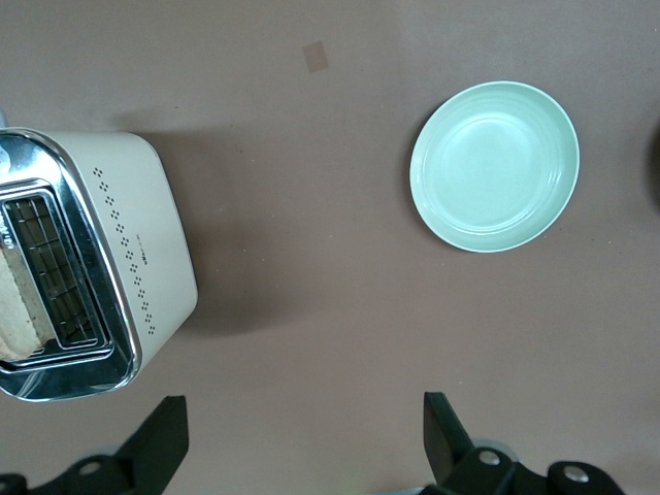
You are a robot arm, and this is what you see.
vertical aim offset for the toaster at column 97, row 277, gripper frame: up 23 mm
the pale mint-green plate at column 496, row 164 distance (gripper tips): 418 mm
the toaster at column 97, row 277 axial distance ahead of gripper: 185 mm
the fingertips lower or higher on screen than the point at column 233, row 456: higher
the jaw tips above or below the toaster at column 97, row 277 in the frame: below
